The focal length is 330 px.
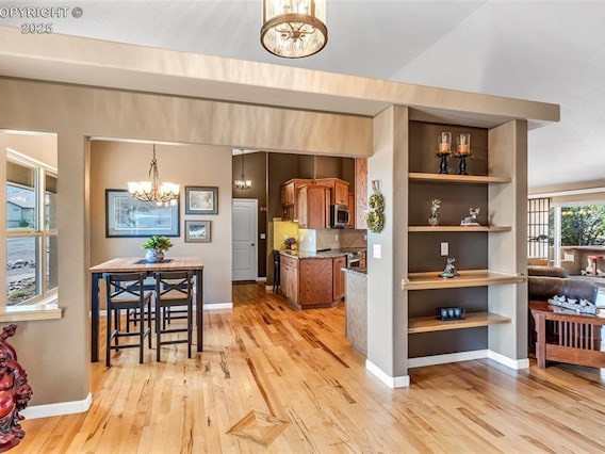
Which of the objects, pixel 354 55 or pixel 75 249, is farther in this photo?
pixel 354 55

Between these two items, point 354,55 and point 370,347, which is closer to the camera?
point 370,347

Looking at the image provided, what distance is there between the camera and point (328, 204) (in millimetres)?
6259

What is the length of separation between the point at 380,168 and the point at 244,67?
1499 mm

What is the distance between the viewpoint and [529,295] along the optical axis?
3783 mm

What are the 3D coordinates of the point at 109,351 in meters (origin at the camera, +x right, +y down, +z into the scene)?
(-1.94, 1.24, 3.22)

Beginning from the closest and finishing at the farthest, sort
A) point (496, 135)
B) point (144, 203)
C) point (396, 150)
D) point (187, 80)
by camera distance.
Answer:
point (187, 80)
point (396, 150)
point (496, 135)
point (144, 203)

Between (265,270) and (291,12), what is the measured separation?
743cm

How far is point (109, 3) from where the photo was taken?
265 cm

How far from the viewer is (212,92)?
8.42 ft

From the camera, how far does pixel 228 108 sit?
276 cm

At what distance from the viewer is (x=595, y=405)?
2.64 m

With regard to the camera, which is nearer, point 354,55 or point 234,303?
point 354,55

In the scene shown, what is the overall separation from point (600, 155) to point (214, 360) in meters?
7.47

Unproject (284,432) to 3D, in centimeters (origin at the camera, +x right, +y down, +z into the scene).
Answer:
(-12, 140, 224)

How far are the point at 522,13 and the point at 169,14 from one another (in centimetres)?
325

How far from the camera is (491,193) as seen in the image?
367 centimetres

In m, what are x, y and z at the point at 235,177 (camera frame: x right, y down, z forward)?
(-1.73, -1.28, 8.43)

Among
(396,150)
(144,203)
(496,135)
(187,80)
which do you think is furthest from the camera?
(144,203)

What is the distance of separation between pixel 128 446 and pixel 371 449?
60.5 inches

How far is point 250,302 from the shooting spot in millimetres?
6219

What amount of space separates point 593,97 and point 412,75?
7.85 ft

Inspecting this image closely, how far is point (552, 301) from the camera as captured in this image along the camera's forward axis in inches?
140
